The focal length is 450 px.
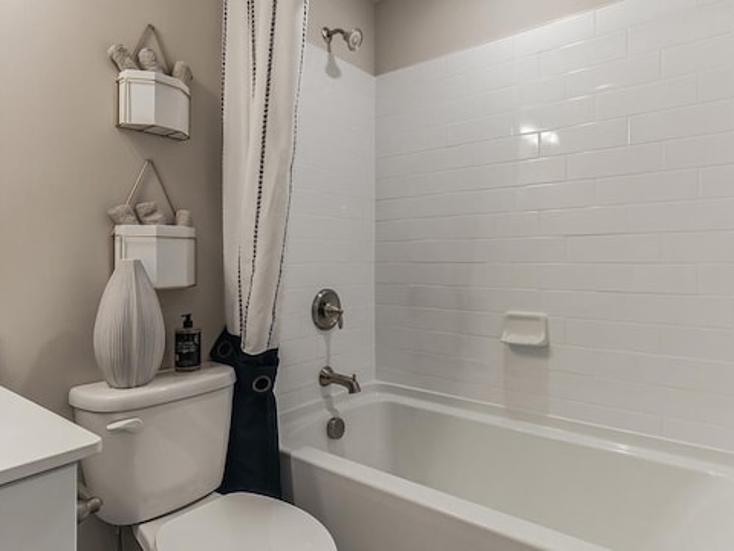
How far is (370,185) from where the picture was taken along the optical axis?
2.21 m

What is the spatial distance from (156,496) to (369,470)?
59 cm

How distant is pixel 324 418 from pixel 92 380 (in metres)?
0.89

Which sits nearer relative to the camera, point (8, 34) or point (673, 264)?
point (8, 34)

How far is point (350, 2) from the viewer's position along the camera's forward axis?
208cm

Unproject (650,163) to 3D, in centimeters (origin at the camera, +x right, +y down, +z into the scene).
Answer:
(95, -38, 152)

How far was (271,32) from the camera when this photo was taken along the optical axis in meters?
1.31

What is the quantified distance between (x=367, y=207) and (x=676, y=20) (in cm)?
133

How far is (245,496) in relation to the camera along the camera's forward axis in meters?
1.32

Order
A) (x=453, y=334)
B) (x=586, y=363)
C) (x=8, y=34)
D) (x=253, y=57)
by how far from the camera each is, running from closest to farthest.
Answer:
(x=8, y=34) < (x=253, y=57) < (x=586, y=363) < (x=453, y=334)

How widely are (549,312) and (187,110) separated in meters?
1.46

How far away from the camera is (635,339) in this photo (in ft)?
5.11

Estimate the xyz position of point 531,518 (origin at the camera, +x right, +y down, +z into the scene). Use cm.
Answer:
(60, 88, 164)

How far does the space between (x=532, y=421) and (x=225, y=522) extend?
1.17 meters

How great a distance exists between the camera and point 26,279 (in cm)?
116

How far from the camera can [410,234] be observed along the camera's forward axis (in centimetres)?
211

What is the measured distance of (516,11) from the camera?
5.90 ft

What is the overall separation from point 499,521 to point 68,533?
2.93 ft

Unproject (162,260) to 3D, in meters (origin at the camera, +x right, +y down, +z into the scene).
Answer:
(-0.59, -0.04, 1.30)

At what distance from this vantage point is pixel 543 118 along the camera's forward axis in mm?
1723

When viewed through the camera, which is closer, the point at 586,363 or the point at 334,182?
the point at 586,363

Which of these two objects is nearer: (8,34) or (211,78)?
(8,34)

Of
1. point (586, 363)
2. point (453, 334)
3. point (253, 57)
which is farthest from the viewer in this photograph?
point (453, 334)
